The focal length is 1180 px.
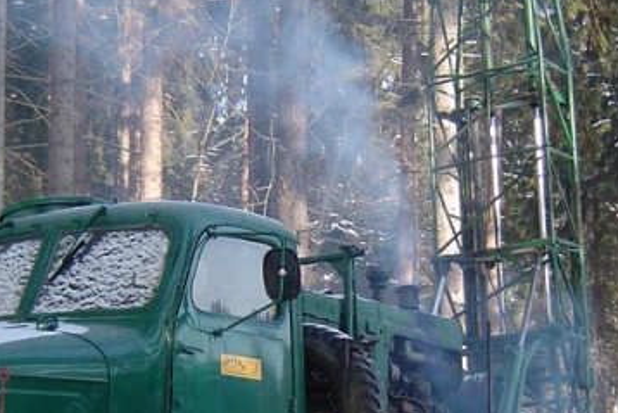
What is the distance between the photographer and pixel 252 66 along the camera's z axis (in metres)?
24.0

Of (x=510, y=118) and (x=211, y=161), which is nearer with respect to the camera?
(x=510, y=118)

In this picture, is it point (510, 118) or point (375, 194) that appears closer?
point (510, 118)

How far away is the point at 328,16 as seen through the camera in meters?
25.8

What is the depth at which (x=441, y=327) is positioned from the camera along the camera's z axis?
1044 centimetres

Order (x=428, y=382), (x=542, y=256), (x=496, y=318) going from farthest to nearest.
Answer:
(x=496, y=318)
(x=542, y=256)
(x=428, y=382)

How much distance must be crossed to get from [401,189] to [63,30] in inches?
328

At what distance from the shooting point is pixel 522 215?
23.6 metres

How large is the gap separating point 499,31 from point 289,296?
48.3 feet

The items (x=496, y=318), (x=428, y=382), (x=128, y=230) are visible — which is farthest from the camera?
(x=496, y=318)

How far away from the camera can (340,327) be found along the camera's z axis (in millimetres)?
8654

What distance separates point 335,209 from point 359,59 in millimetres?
7066

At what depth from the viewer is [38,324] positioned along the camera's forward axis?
665cm

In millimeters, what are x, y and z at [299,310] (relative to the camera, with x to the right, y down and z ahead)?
(-63, 688, 7794)

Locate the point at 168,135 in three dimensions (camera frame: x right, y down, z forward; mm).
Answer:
(-3503, -1747, 29512)

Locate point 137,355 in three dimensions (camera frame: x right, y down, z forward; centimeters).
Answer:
(-95, 82, 643)

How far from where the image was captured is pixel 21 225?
24.7ft

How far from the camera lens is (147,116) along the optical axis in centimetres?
2028

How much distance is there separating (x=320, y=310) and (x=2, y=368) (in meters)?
3.36

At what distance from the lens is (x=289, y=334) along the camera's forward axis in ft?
25.1

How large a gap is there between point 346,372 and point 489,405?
1.61 metres

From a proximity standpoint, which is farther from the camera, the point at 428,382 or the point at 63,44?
the point at 63,44

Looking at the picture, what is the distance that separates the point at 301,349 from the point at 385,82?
77.9ft
